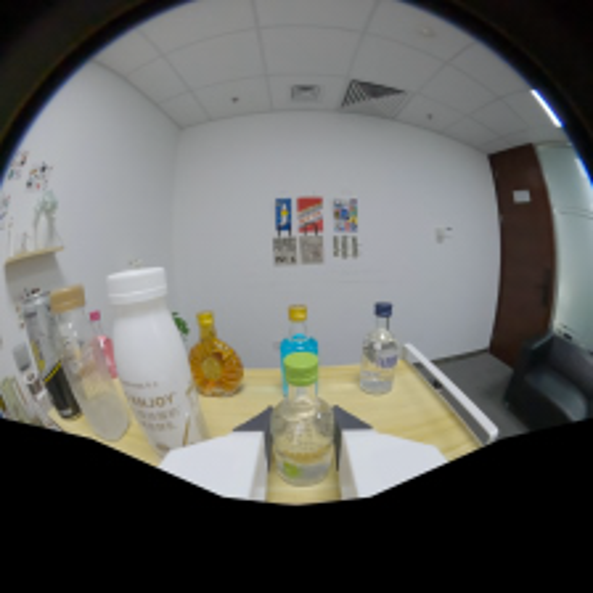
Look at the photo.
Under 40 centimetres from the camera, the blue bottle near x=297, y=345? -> Yes.
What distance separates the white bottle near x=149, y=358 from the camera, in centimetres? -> 10 centimetres.
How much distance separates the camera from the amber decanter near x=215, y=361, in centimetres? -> 22 centimetres.
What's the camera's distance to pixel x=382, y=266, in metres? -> 1.92 metres.
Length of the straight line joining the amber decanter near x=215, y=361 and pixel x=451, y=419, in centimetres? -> 25 centimetres.
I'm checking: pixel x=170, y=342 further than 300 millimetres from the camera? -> No.
